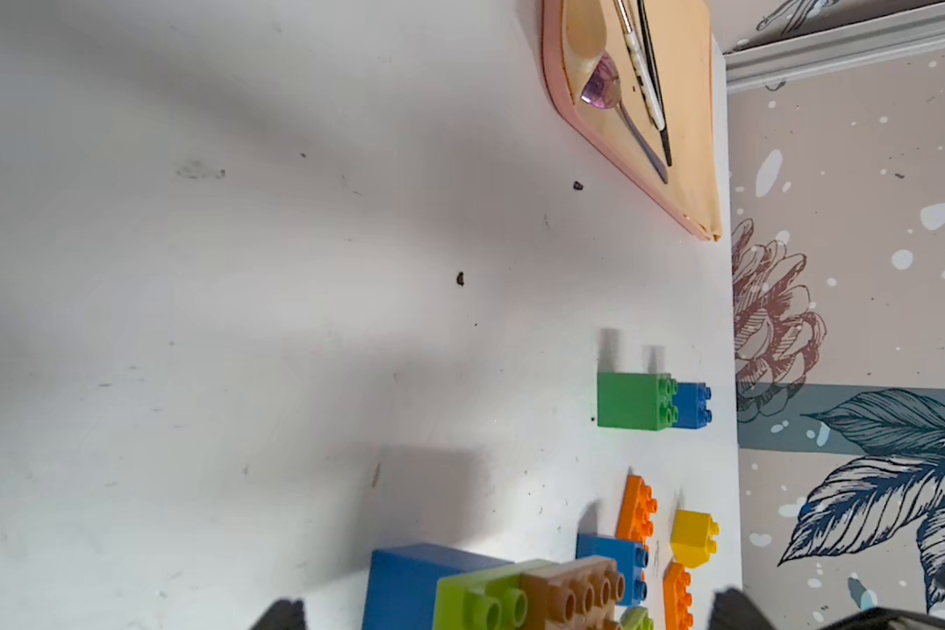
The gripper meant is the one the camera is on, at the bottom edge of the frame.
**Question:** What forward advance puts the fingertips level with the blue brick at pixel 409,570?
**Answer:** around 2.8 inches

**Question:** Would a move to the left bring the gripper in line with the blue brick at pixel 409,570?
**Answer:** yep

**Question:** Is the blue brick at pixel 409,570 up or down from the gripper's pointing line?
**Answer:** down

